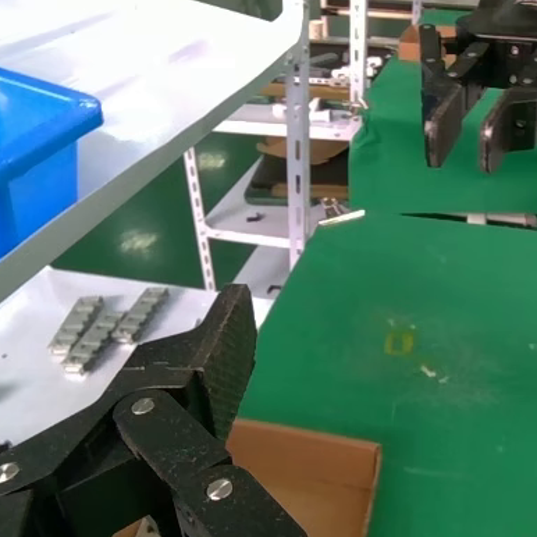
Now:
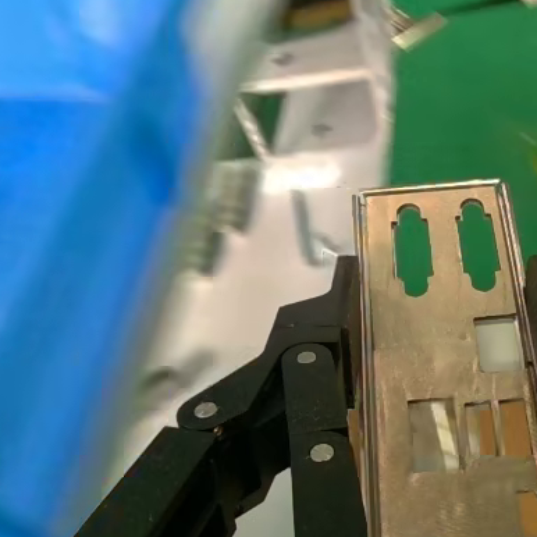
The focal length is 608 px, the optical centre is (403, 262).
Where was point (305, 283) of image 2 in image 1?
hidden
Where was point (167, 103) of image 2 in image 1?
[38, 194]
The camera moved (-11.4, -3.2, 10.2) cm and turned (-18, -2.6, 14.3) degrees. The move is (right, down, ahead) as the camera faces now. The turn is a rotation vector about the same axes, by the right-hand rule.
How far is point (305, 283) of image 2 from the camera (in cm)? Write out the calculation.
In image 1: hidden, so can't triangulate
Depth ≈ 68.6 cm
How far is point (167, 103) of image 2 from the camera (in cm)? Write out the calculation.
In image 1: (38, 194)
Lens distortion: small
With the camera's turn undone = (38, 194) rotated by (18, 2.6, -14.3) degrees = (23, 90)
Shift in x = 23 - 167 = -144 px
Pixels from centre = 23 - 403 = -380 px
Depth = (focal length · move right - pixels from centre · move ahead) / shift = (608 · (-11.4) - (-380) · 10.2) / (-144) = (-6931.2 - (-3876)) / (-144) = -3055.2 / (-144) = 21.2 cm
